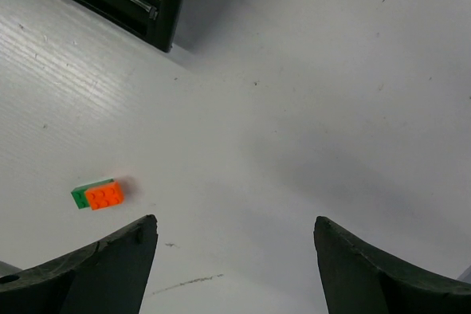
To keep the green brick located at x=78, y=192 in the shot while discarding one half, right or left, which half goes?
right
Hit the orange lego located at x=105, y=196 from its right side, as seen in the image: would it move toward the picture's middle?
no
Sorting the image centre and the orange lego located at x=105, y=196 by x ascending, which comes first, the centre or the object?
the object
